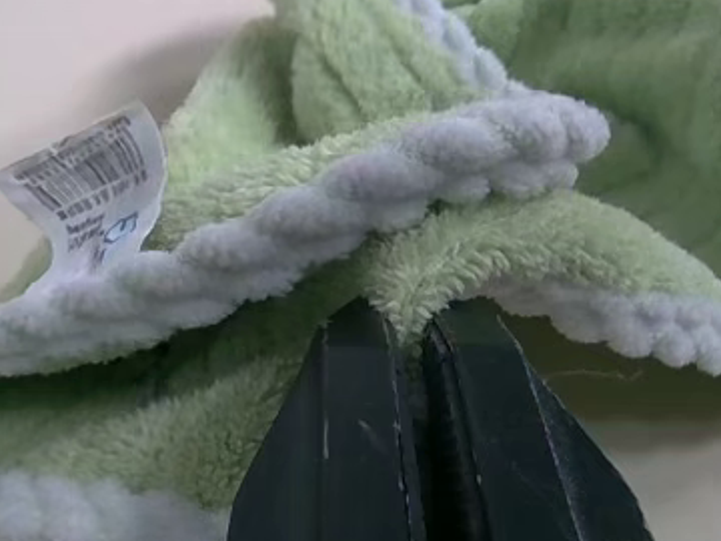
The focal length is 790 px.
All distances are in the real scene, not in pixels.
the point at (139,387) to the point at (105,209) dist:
0.031 m.
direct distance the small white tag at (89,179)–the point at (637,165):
0.111 m.
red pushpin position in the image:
Can't see any red pushpin.
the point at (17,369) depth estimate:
0.099 m.
